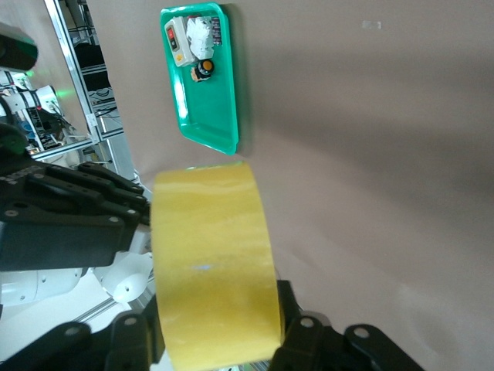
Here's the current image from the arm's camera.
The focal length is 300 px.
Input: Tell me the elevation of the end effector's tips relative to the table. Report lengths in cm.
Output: 38.9 cm
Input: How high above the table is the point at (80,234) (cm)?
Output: 43.7 cm
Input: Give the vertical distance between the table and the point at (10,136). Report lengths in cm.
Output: 44.3 cm
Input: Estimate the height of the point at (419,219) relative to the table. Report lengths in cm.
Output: 0.0 cm
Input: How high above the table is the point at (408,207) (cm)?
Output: 0.0 cm
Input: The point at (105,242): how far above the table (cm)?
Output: 42.8 cm
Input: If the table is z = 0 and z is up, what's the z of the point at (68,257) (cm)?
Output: 44.6 cm
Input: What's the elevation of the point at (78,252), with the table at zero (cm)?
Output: 44.1 cm
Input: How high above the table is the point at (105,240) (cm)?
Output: 42.7 cm
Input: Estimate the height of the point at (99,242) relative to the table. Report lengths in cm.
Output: 43.0 cm
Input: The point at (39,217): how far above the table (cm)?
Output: 44.9 cm
